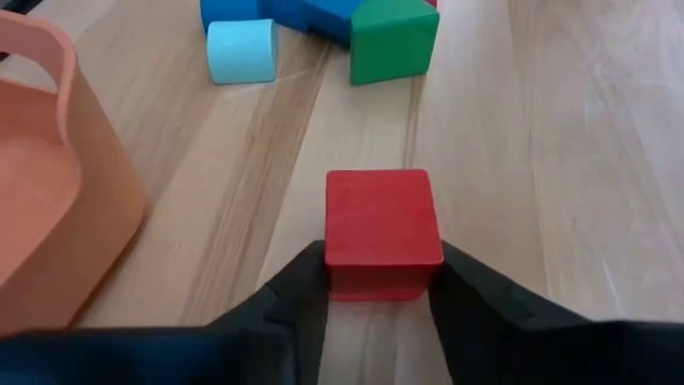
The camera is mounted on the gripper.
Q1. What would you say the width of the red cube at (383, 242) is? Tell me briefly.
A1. Approximately 3.0 cm.

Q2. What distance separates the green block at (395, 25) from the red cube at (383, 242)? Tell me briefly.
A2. It comes to 9.9 cm.

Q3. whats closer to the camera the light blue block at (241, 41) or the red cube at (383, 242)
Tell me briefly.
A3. Pretty sure it's the red cube.

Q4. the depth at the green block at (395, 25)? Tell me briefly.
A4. The green block at (395, 25) sits about 14.4 cm away.

